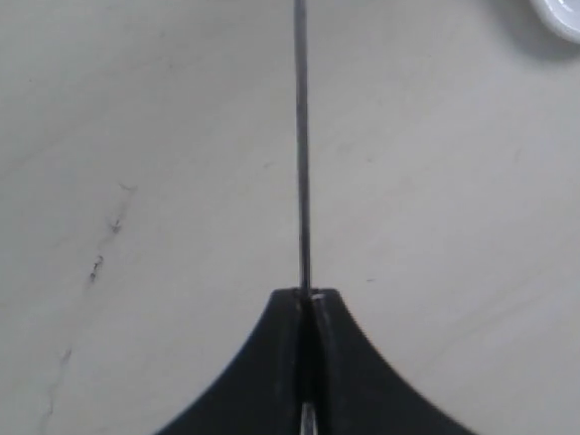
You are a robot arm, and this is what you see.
Of the spot at pixel <140, 278> and the spot at pixel <256, 412>, the camera is farther from the spot at pixel <140, 278>.
The distance from the camera to the spot at pixel <577, 96> is 26 centimeters.
The actual distance between the spot at pixel <140, 278> and the spot at pixel <314, 191> is close to 11 centimeters.
